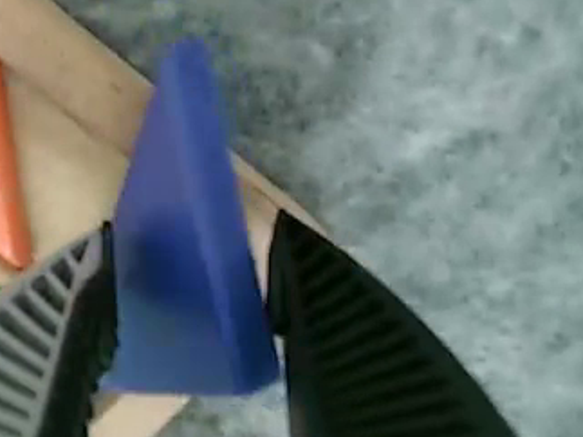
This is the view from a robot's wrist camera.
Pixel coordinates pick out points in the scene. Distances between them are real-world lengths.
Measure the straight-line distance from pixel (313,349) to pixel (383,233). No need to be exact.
I'd say 5 cm.
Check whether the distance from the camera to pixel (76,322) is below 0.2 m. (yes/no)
yes
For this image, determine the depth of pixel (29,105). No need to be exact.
13 cm.
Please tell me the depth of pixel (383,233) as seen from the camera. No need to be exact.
Approximately 15 cm.
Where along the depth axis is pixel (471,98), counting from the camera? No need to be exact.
I'd estimate 14 cm.
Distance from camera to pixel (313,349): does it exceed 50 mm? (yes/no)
yes
